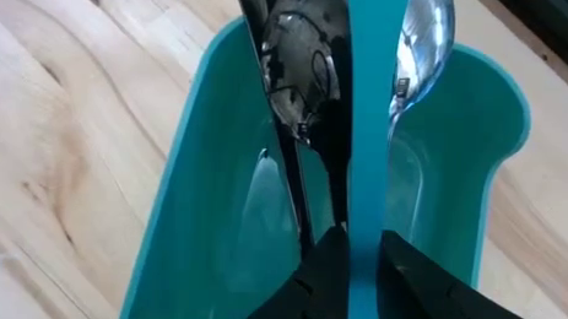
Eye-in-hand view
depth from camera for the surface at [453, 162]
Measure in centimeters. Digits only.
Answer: 16.1
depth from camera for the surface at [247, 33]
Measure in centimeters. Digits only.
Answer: 12.6
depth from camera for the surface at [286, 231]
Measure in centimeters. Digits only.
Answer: 16.6
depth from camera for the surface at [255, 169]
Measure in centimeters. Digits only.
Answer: 17.2
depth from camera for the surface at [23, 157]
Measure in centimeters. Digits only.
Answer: 17.7
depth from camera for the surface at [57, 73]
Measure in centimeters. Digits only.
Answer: 18.6
